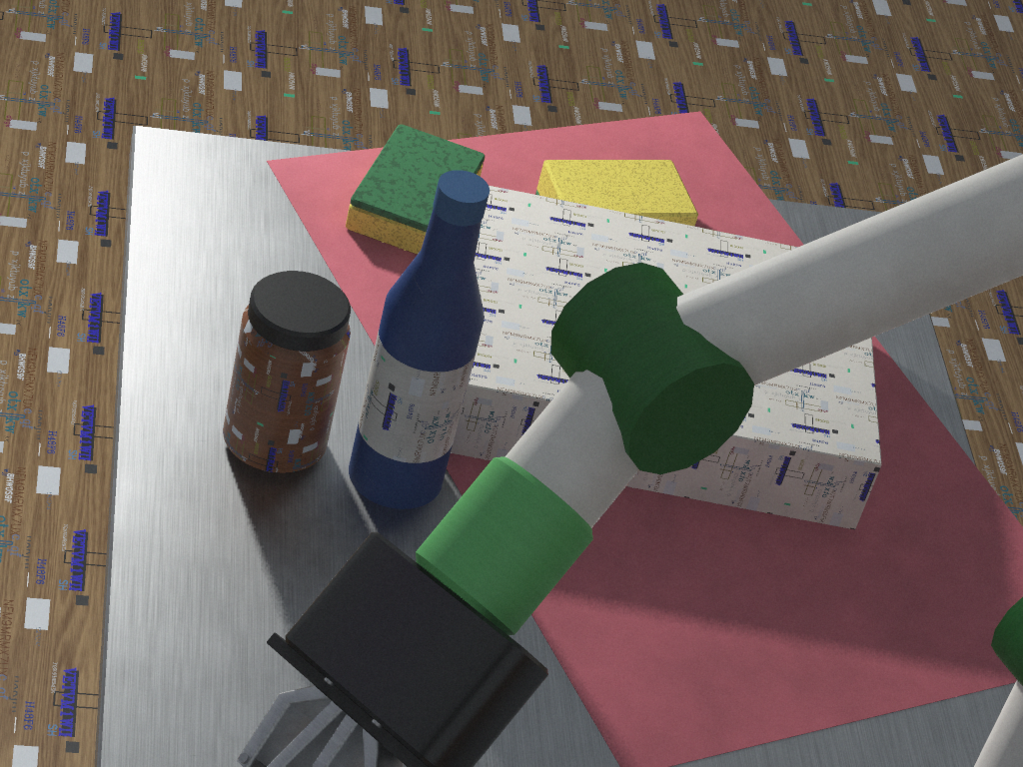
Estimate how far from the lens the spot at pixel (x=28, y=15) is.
3.46 metres.

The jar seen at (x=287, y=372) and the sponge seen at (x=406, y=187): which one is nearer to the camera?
The jar.

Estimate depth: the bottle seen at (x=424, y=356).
1.50 metres.

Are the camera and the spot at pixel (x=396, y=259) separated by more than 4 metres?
No.

